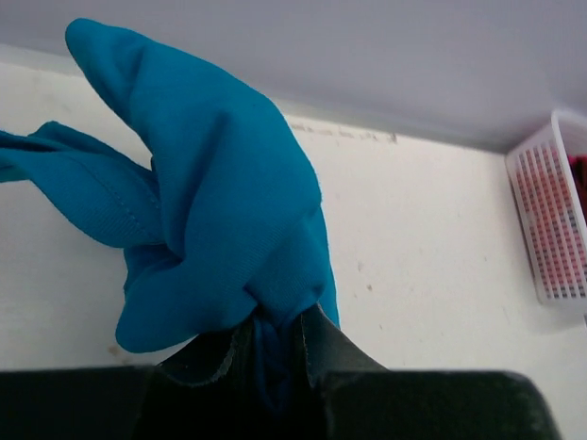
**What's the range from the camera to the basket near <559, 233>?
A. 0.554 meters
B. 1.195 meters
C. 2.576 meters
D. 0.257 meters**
A

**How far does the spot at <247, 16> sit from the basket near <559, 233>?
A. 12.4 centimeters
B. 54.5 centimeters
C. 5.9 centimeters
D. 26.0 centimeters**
B

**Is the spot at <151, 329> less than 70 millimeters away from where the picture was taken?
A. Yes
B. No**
B

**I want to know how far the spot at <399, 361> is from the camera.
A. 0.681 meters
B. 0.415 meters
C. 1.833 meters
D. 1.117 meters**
B

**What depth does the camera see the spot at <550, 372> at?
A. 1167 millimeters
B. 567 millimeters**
B

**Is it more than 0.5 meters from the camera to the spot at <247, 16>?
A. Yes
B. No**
B

